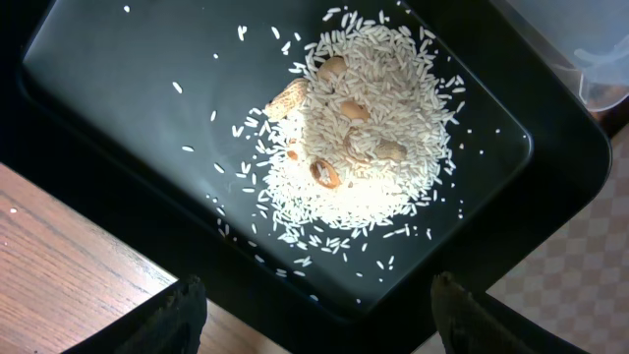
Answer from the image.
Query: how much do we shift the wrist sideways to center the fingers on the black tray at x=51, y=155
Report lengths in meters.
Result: left 0.132
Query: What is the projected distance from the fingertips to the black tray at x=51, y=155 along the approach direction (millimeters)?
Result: 76
